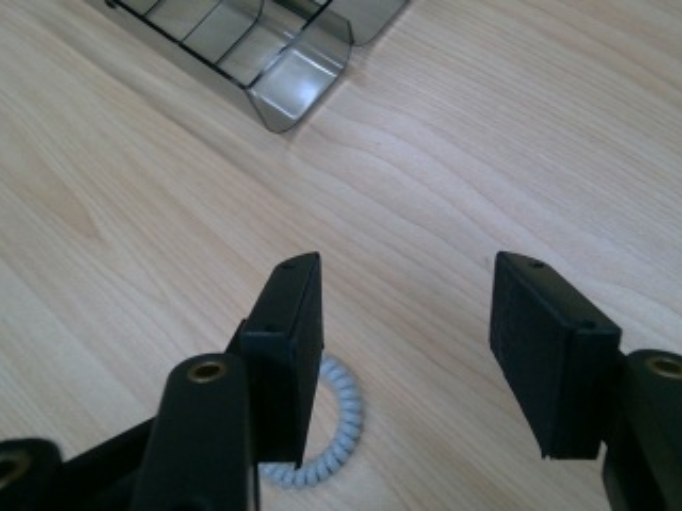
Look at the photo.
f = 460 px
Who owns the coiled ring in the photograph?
The photograph does not show who owns the coiled ring.
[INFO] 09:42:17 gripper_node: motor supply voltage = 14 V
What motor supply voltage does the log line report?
14 V
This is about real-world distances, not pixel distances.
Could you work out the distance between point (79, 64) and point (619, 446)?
30.3 centimeters
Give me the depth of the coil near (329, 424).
18.6 centimeters
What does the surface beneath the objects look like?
It is a flat, light-coloured surface with a wood-grain pattern.
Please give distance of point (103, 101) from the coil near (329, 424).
20.6 centimeters
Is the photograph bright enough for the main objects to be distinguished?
Yes, the lighting is sufficient to distinguish the main objects.
